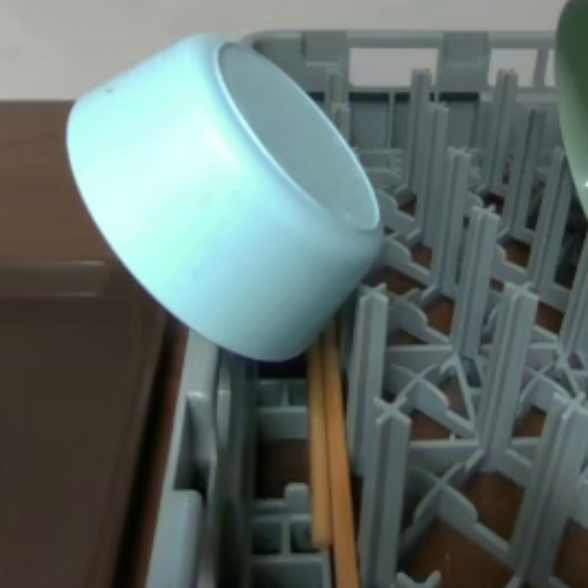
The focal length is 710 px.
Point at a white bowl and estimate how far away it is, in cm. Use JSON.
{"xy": [222, 185], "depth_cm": 19.8}
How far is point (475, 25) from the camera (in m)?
0.592
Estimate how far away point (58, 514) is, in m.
0.262
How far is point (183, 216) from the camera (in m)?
0.198
